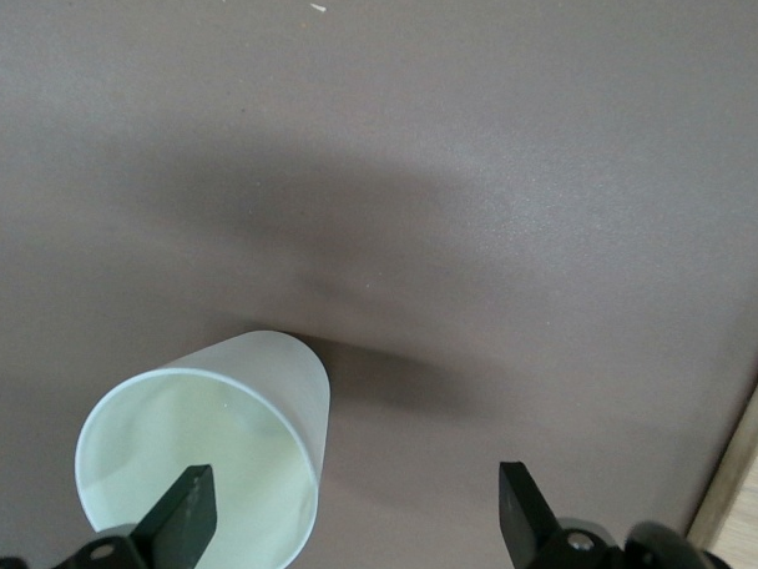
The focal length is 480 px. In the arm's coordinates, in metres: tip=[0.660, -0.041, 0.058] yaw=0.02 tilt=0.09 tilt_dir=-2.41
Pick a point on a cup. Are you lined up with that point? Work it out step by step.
Cup: pixel (239, 407)
Going straight down, the gripper lands at: (372, 401)
Offset right in the picture ≈ -0.062 m
Offset up in the picture ≈ -0.003 m
Picture right, in the arm's axes = (cos(yaw), sin(yaw)) = (cos(0.02), sin(0.02)) = (1.000, 0.020)
Picture up, in the arm's axes = (-sin(yaw), cos(yaw)) = (-0.020, 1.000)
Move = offset right · picture right + offset up · picture up = -0.062 · (1.000, 0.020) + (-0.003) · (-0.020, 1.000) = (-0.062, -0.004) m
New position = tip + move = (0.660, -0.041) + (-0.062, -0.004) = (0.598, -0.045) m
Distance to move = √((-0.062)² + (-0.004)²) = 0.062 m
Lined up (within 0.02 m)? 0.062 ≥ 0.02, so no
